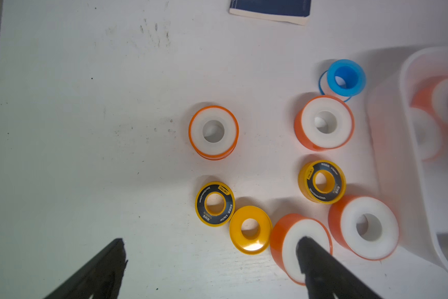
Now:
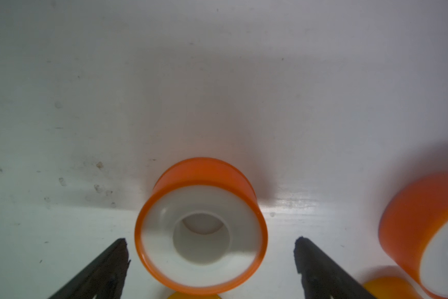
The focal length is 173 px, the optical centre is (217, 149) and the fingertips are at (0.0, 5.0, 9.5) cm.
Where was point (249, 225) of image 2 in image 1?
[232, 123]
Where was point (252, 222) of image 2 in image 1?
[232, 120]
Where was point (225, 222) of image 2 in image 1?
[222, 123]
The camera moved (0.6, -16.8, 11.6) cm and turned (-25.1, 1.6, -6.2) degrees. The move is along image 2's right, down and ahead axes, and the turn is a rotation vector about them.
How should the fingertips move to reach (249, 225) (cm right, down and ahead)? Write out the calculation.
Match in image 1: (232, 123)
Lens distortion: small
Corrected for the turn = (232, 123) rotated by (25.1, -1.6, 6.2) degrees = (237, 36)
Shift in y = 36 - 225 = -189 px
Pixels from centre = 36 - 149 = -113 px
Depth = (focal length × move down - pixels from centre × move ahead) / shift = (173 × (-16.8) - (-113) × 11.6) / (-189) = (-2906.4 - (-1310.8)) / (-189) = -1595.6 / (-189) = 8.4 cm
Right of the camera ≈ 1.6 cm
Down from the camera ≈ 3.5 cm
Offset = (right, down, depth) - fingertips = (1.6, 3.5, 8.4) - (0.0, 5.0, 9.5) = (1.6, -1.5, -1.1) cm
Between the fingers? no
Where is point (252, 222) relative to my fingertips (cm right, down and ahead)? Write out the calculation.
Match in image 1: (232, 120)
Lens distortion: small
Corrected for the turn = (232, 120) rotated by (25.1, -1.6, 6.2) degrees = (238, 32)
Shift in y = 32 - 222 = -190 px
Pixels from centre = 32 - 149 = -117 px
Depth = (focal length × move down - pixels from centre × move ahead) / shift = (173 × (-16.8) - (-117) × 11.6) / (-190) = (-2906.4 - (-1357.2)) / (-190) = -1549.2 / (-190) = 8.2 cm
Right of the camera ≈ 1.7 cm
Down from the camera ≈ 3.2 cm
Offset = (right, down, depth) - fingertips = (1.7, 3.2, 8.2) - (0.0, 5.0, 9.5) = (1.7, -1.8, -1.3) cm
Between the fingers? no
